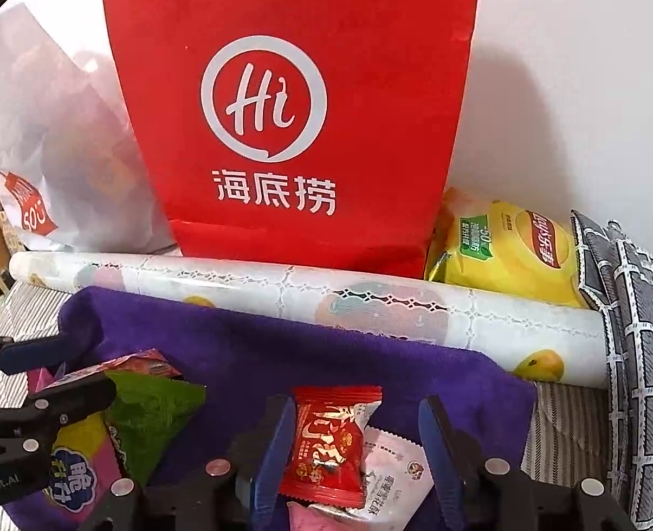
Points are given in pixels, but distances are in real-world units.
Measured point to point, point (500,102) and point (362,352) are 0.24 m apart.
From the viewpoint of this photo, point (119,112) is 0.26 m away.
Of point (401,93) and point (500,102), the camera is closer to point (401,93).
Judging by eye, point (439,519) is 0.14 m from the camera.
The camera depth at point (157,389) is 0.17 m.
